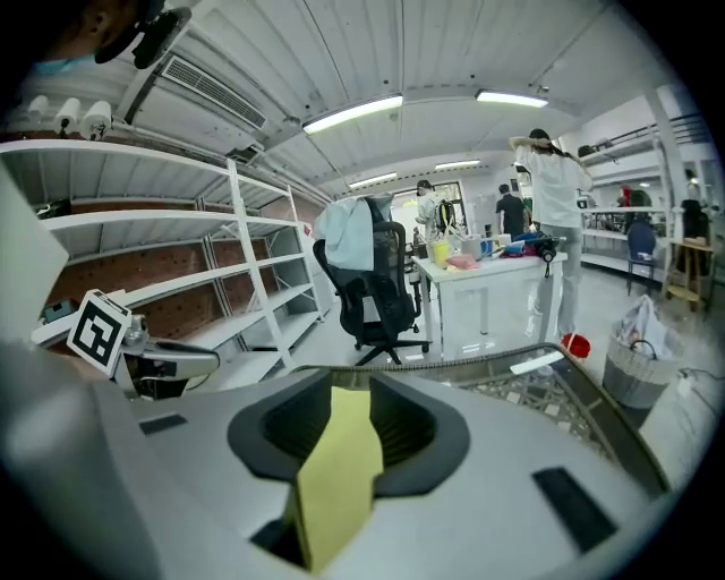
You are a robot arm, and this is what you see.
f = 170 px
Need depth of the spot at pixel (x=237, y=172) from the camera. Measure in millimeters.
1901 mm
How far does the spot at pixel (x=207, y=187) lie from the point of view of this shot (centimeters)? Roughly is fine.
115 cm
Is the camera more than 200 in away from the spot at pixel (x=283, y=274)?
nope
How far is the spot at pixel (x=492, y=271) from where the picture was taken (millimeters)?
500 mm
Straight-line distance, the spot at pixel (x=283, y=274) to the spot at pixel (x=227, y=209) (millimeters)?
1160 mm
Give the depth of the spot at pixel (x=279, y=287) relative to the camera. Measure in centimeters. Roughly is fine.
245 cm
